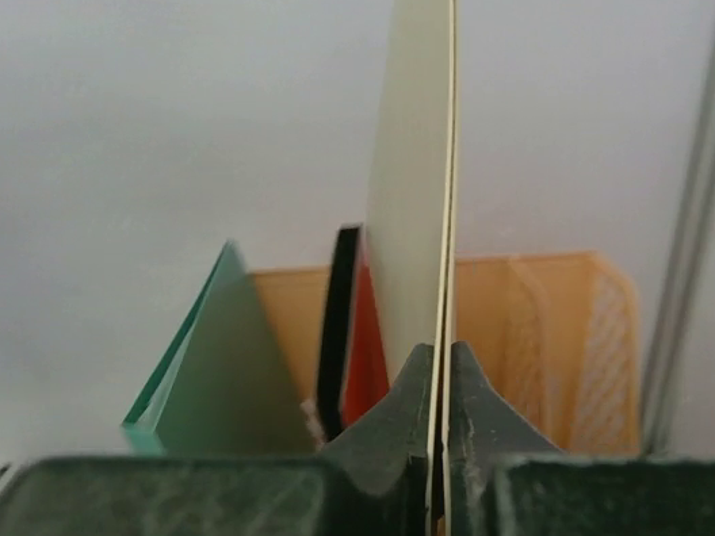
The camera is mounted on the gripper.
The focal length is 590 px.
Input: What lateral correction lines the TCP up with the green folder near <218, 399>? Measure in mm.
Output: 135 millimetres to the left
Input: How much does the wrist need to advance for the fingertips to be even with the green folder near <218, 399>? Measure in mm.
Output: 88 millimetres
